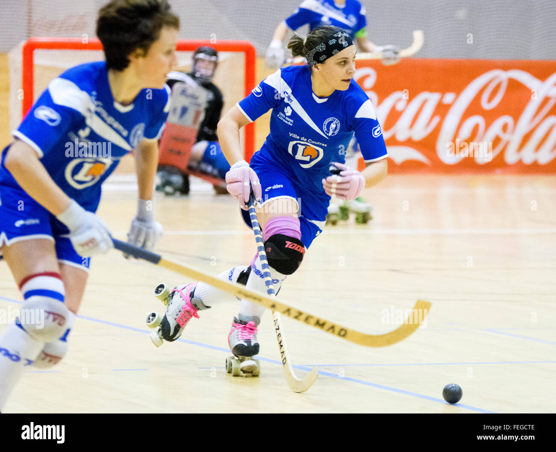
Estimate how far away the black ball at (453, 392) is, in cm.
558.6
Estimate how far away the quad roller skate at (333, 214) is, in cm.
1533.2
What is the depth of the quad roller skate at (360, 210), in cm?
1553.1
